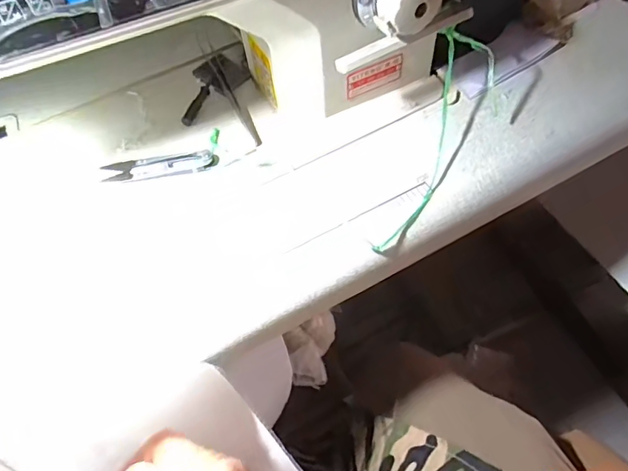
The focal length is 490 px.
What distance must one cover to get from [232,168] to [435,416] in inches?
12.33

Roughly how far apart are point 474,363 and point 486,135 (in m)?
0.628

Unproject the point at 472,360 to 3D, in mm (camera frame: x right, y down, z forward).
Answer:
(299, 235, 920)

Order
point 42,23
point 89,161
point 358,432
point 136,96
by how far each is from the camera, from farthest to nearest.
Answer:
point 358,432 → point 136,96 → point 89,161 → point 42,23

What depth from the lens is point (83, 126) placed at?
447 mm

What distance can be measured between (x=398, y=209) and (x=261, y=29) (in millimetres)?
167

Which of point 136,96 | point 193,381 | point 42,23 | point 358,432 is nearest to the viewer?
point 42,23

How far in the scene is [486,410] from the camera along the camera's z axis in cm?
48.6

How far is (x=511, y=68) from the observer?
0.436 m

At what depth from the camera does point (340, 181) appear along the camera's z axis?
39.3 cm

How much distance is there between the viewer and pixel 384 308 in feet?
3.155

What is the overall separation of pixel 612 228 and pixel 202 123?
16.76 inches

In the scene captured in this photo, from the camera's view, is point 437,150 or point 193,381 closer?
point 193,381

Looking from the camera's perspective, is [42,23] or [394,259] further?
[394,259]

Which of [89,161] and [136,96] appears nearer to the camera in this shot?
[89,161]

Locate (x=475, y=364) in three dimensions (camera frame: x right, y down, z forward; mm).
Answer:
(302, 243, 918)

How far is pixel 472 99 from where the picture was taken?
1.397ft

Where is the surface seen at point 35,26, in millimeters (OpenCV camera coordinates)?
(-151, -114, 265)

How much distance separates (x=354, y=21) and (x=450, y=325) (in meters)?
0.761

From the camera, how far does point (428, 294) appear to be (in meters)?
0.987

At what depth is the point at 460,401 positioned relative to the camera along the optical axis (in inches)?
19.53

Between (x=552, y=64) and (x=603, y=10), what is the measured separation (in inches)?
3.08

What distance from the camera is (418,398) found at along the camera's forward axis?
0.505 meters
